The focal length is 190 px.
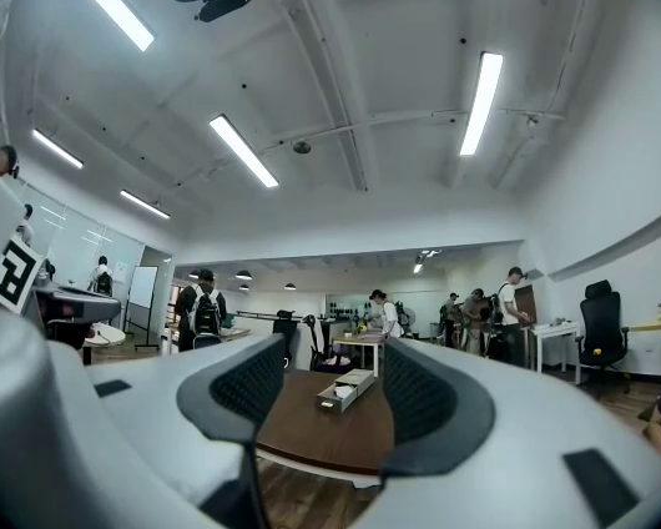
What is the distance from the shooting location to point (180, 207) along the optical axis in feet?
14.40

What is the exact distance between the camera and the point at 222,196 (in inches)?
163.09

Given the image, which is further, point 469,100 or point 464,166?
point 464,166

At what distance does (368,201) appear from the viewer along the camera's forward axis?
3.29 metres

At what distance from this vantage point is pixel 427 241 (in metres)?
2.81

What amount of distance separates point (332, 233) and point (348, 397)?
9.510 feet

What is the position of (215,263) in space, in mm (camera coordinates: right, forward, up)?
(-2856, 4260, -27)

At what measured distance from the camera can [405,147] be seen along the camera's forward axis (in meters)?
2.43

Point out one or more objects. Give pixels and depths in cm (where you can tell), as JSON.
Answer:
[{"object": "far-off table", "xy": [323, 436]}, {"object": "box", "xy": [347, 389], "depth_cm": 76.9}]

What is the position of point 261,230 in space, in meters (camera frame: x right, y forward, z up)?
(-1.518, 3.923, 0.733)

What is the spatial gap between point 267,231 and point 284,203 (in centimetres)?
70.7

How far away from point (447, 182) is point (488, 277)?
281.4 cm

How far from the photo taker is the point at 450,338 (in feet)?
15.78

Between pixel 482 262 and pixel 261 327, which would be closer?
pixel 261 327

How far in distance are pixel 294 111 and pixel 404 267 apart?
204.34 inches

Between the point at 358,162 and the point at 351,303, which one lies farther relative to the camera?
the point at 351,303

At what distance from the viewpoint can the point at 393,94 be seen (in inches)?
64.85

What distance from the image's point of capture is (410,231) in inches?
115.40
